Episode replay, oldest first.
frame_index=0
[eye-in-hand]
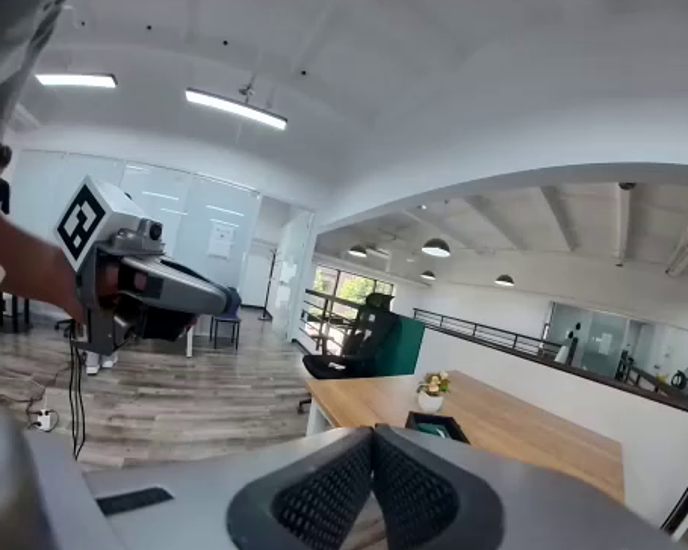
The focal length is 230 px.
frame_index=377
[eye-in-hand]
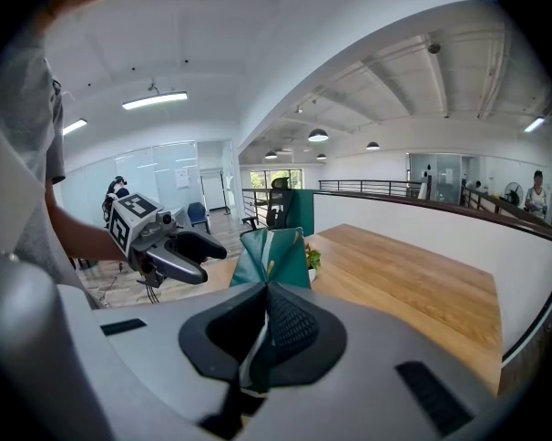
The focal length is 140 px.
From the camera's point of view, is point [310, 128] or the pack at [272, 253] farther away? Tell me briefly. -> Point [310, 128] lies farther out.
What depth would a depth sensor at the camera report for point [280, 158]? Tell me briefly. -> Close to 5.71 meters.
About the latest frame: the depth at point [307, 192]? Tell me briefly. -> Looks like 1.40 meters.
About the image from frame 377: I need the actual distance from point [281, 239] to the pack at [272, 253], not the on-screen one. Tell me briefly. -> Straight line: 0.02 meters.
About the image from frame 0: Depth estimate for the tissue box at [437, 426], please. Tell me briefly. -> Looks like 0.46 meters.
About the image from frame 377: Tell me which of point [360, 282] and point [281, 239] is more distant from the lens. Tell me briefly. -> That's point [360, 282].
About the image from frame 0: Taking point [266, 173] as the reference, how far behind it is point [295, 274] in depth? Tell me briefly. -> 0.57 meters.
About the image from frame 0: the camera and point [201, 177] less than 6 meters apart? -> Yes.
